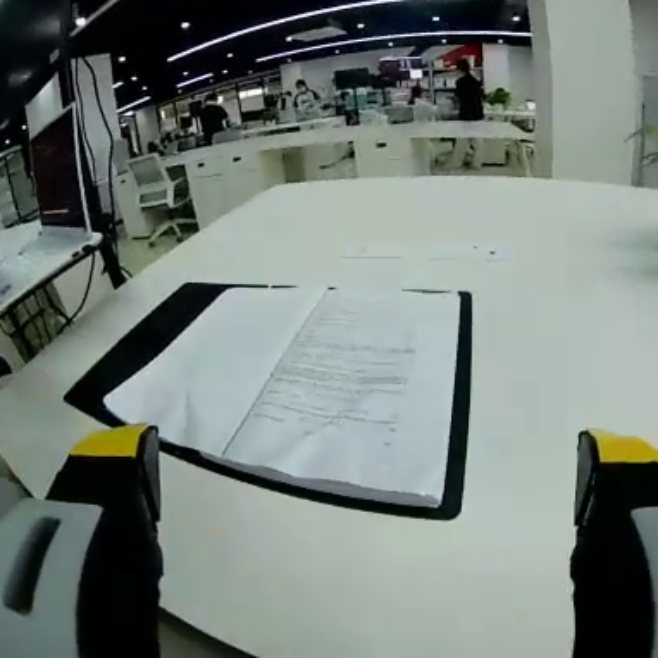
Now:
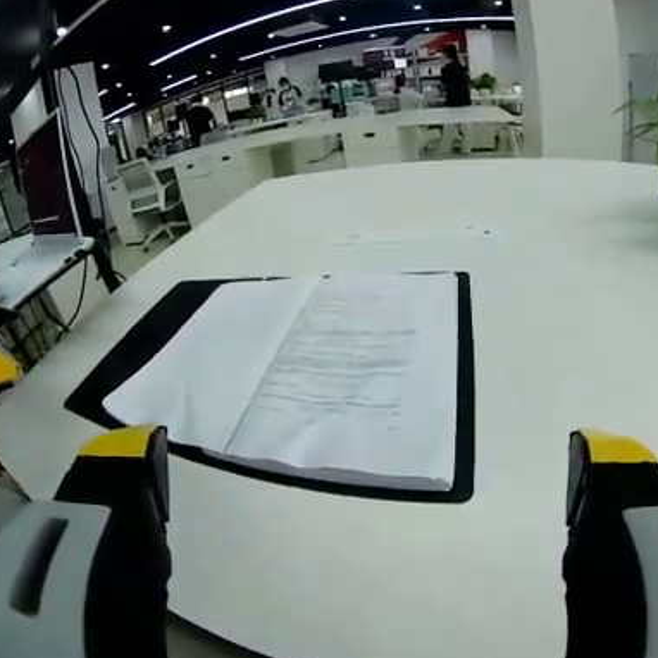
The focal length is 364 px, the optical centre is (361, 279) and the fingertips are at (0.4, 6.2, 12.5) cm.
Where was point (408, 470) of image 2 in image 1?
[400, 485]
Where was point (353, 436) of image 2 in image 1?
[350, 449]
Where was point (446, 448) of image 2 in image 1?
[438, 466]
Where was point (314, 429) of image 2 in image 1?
[312, 440]
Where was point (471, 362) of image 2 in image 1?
[467, 383]
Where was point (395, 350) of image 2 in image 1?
[395, 367]
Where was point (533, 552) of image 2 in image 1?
[524, 566]
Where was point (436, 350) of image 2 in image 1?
[435, 369]
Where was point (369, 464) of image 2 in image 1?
[363, 477]
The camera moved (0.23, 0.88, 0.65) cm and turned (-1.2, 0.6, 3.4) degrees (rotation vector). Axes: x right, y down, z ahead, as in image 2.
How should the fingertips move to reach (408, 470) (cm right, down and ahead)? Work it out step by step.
In image 1: (400, 485)
Lens distortion: too large to triangulate
Estimated depth ~ 23.1 cm
Right of the camera ~ 3.3 cm
Down from the camera ~ 13.5 cm
From the fingertips = (right, down, depth) - fingertips = (3.3, 13.5, 23.1) - (0.4, 6.2, 12.5) = (2.9, 7.3, 10.6) cm
Between the fingers? no
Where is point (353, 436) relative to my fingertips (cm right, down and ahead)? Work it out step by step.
In image 1: (350, 449)
Lens distortion: too large to triangulate
Estimated depth ~ 26.6 cm
Right of the camera ~ -0.6 cm
Down from the camera ~ 12.3 cm
From the fingertips = (right, down, depth) - fingertips = (-0.6, 12.3, 26.6) - (0.4, 6.2, 12.5) = (-1.0, 6.1, 14.1) cm
Between the fingers? no
